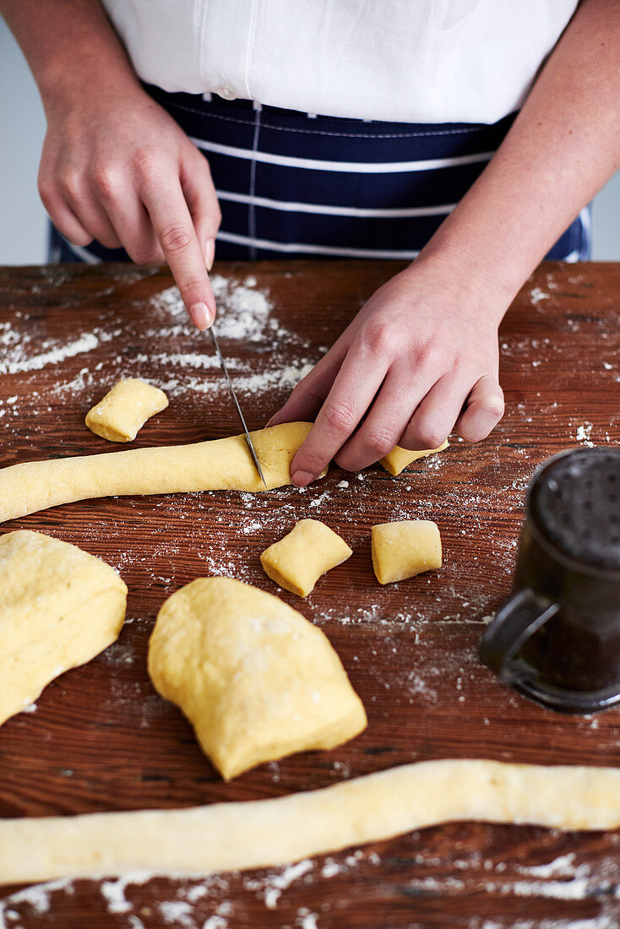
(1) What's the camera's distance to the cut dough piece at (251, 676)? Roughly is fine.
Solution: 40 cm.
(2) Does the camera see the small gnocchi piece at (304, 556) at a greater distance than the navy striped apron at (329, 183)? Write 1 for yes and 0 for no.
Solution: 0
(3) Which of these two is further from the camera: pixel (333, 259), pixel (470, 344)?
Solution: Pixel (333, 259).
(4) Along the viewing direction, how far away is pixel (383, 169)? Roughly is fine.
Solution: 59 cm.
(5) Estimate, in the real 3D scene, the distance from the navy striped apron at (329, 183) to the small gnocchi piece at (304, 556). Roughly is fine.
Solution: 26 cm.
(6) depth from camera for pixel (367, 190)
Roughly is fine.
Solution: 60 cm.
(7) Report the point-to-point distance between the cut dough piece at (251, 676) and pixel (383, 169). Roughly is fine.
Solution: 33 cm.
(8) Kindly provide the distance between pixel (470, 344) and pixel (333, 259). Roughly is fine.
Solution: 19 cm.
